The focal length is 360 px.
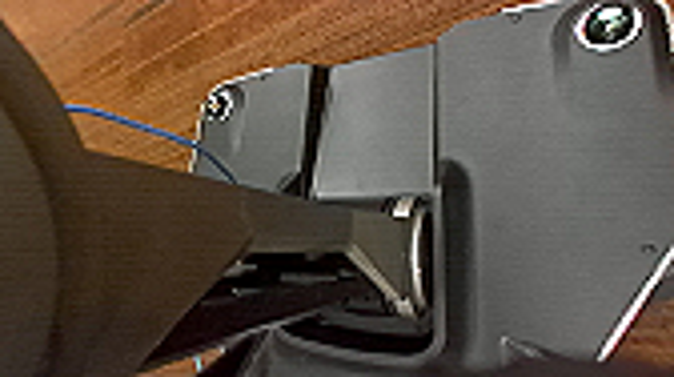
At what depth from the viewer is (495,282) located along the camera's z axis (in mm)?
372

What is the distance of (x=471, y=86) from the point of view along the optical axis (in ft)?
1.433

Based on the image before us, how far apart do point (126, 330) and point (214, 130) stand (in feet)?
1.771

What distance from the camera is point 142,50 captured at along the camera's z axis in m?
1.098

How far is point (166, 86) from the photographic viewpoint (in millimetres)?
1054

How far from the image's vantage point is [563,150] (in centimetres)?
38.0

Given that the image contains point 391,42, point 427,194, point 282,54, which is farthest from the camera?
point 282,54

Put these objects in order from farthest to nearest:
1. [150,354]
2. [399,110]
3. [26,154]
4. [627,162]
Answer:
[399,110] → [627,162] → [150,354] → [26,154]

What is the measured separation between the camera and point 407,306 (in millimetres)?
332

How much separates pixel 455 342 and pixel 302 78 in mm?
418

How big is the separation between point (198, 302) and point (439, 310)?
0.853 ft

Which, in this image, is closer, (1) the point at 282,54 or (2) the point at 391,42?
(2) the point at 391,42

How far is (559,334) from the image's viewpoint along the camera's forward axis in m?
0.344

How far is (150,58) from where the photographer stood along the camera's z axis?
3.542ft

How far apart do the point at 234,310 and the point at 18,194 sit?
111 millimetres

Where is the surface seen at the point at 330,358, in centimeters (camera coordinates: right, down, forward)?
(-0.6, 19.4, 41.1)

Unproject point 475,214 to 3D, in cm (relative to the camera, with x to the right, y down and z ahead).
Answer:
(15.1, 2.9, 39.5)

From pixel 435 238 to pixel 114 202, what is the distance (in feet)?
1.027

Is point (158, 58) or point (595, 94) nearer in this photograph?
point (595, 94)

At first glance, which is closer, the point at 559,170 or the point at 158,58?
the point at 559,170

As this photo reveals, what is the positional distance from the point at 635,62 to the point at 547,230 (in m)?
0.193

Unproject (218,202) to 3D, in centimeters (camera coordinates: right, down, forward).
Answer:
(-4.9, 0.6, 15.0)

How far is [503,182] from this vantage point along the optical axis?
0.395 metres
